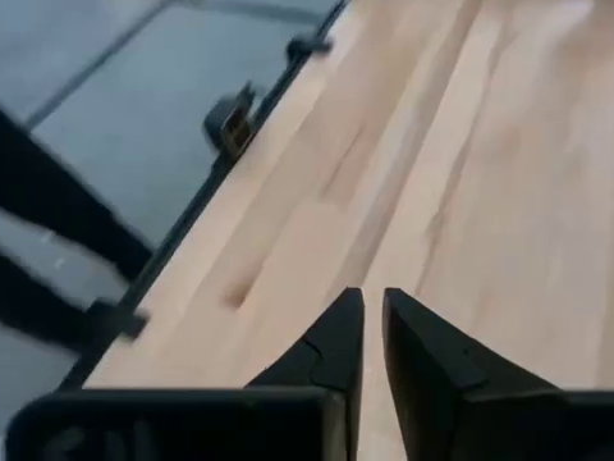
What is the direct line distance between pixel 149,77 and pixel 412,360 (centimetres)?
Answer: 226.2 cm.
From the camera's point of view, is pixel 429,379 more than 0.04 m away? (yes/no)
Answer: Yes.
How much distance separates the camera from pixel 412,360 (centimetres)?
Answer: 7.7 cm.
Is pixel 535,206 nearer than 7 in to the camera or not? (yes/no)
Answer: No.
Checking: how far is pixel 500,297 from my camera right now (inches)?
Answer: 13.1 in.
